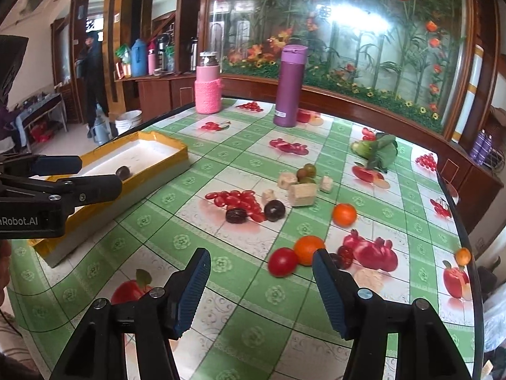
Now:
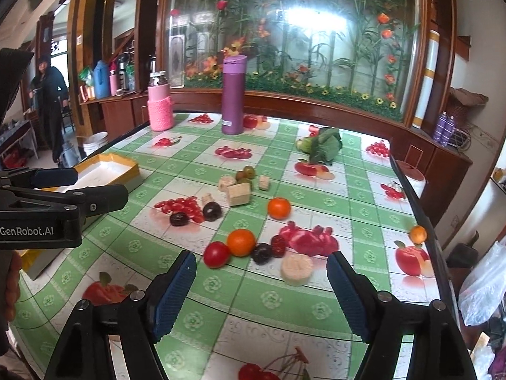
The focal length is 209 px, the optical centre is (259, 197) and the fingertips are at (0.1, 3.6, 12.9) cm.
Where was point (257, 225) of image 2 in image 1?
[321, 230]
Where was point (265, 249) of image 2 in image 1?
[335, 260]
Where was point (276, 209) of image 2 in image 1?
[343, 216]
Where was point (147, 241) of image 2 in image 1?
[196, 237]
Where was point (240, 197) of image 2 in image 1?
[306, 198]
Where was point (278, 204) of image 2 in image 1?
[345, 211]
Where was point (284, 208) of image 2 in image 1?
[351, 215]
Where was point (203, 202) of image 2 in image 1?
[264, 199]
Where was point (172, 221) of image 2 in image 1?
[228, 217]
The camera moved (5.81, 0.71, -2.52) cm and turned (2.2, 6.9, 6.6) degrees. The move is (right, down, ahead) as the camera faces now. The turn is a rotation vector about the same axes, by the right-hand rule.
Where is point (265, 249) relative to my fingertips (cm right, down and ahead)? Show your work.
In image 1: (335, 260)
Lens distortion: too large to triangulate
Estimated depth ≈ 24.0 cm
Right of the camera = (x - centre x) · depth / focal length = (265 - 259) · 24.0 / 209 = 0.7 cm
Down from the camera = (y - centre y) · depth / focal length = (249 - 197) · 24.0 / 209 = 6.0 cm
From the fingertips = (right, down, depth) - fingertips = (0.7, 6.0, 24.0) - (0.1, 3.6, 12.9) = (0.6, 2.4, 11.1) cm
Between the fingers? no
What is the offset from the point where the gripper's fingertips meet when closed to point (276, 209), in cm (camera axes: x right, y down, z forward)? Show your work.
In image 1: (343, 216)
Lens distortion: too large to triangulate
Estimated depth ≈ 29.8 cm
Right of the camera = (x - centre x) · depth / focal length = (276 - 259) · 29.8 / 209 = 2.4 cm
Down from the camera = (y - centre y) · depth / focal length = (209 - 197) · 29.8 / 209 = 1.7 cm
From the fingertips = (right, down, depth) - fingertips = (2.4, 1.7, 29.8) - (0.1, 3.6, 12.9) = (2.3, -1.9, 16.9) cm
Between the fingers? no
